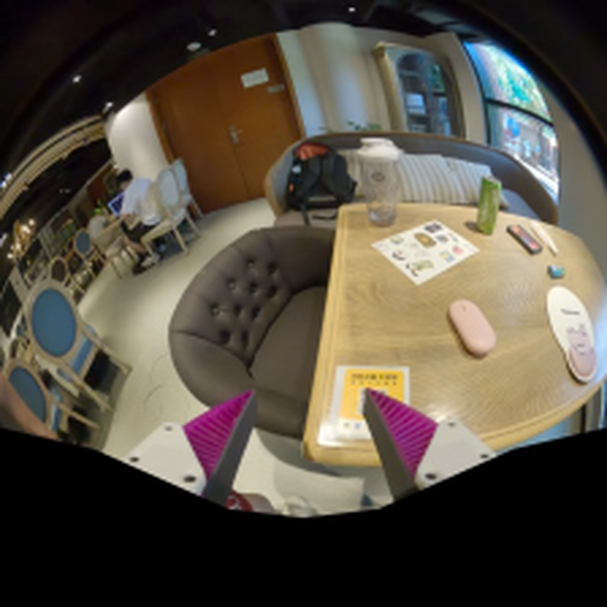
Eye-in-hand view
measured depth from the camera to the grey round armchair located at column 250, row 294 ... 706 mm
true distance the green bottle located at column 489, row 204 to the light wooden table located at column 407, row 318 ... 390 mm
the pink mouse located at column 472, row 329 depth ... 282 mm
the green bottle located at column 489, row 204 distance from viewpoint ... 397 mm
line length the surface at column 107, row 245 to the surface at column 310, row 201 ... 3021 mm
